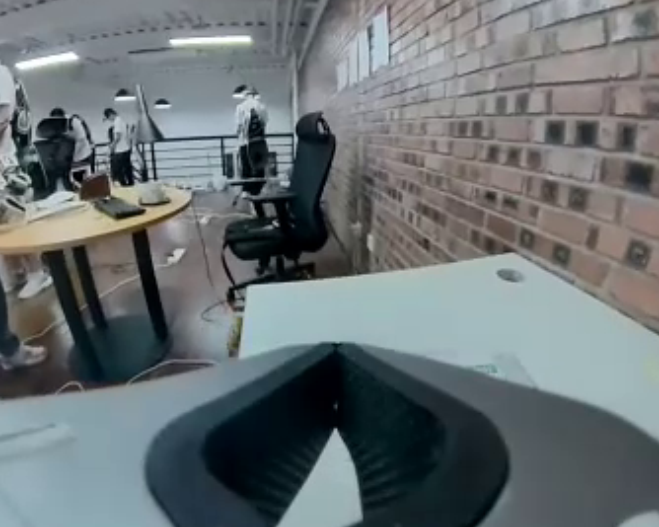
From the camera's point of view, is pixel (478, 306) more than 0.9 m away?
no

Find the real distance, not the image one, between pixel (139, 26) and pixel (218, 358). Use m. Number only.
5.07

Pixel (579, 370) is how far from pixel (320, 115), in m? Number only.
1.61

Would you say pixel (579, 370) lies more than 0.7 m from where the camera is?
no

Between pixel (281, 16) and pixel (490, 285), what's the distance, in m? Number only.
4.24

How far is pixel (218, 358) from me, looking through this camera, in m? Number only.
1.45

